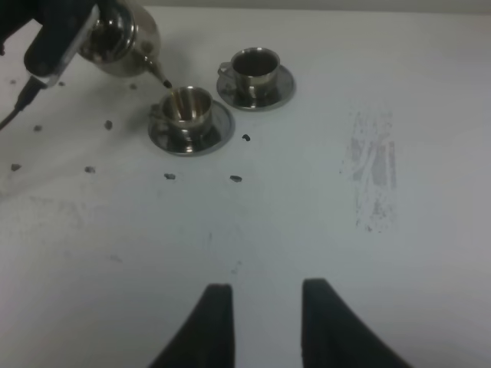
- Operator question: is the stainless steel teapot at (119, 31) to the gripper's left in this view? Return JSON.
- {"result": true}
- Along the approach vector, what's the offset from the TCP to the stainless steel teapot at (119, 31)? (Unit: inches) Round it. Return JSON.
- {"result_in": 13}
